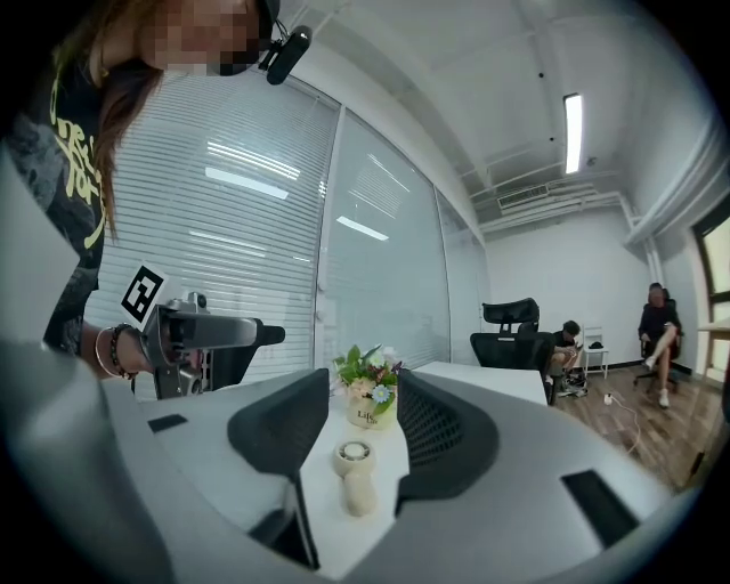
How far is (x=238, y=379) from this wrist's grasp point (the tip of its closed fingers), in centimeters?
20.1

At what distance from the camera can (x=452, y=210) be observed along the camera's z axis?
1.808 m

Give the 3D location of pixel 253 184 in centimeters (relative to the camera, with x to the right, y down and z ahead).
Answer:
(-37.6, -34.5, 46.7)

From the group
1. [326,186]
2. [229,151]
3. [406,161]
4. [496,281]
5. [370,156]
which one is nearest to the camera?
[229,151]

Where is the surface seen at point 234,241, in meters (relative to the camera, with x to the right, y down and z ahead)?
(-0.382, -0.132, 0.421)

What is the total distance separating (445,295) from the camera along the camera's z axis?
1.261 metres

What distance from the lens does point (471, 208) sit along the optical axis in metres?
2.720

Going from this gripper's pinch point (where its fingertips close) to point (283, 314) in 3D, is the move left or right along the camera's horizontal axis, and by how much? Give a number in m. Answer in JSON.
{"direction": "left", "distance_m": 0.244}

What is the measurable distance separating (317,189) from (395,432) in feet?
2.737

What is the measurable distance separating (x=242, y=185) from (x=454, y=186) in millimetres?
2632

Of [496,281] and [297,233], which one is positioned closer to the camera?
[297,233]

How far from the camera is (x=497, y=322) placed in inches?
35.34

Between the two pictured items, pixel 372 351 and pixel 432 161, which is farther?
pixel 432 161

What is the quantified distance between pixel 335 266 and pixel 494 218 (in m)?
3.728

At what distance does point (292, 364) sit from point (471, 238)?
2.680 meters

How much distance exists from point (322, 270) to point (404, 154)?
1330 mm

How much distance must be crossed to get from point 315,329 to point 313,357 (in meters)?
0.093

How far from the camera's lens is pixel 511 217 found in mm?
2419

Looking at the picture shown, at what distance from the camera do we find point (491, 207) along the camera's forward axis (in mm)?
2891

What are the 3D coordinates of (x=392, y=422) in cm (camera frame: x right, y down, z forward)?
(6.8, 33.7, 35.6)

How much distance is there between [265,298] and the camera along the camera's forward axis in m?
0.463

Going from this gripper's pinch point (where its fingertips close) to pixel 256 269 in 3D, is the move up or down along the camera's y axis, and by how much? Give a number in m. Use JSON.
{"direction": "up", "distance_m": 0.103}

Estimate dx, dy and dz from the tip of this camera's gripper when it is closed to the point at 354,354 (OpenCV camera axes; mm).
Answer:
(-22, 122, 318)

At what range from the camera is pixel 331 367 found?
0.551 meters

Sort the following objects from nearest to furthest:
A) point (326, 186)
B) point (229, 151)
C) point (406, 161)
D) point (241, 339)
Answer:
point (241, 339), point (229, 151), point (326, 186), point (406, 161)

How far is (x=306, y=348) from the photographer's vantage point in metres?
0.520

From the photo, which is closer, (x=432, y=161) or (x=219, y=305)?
(x=219, y=305)
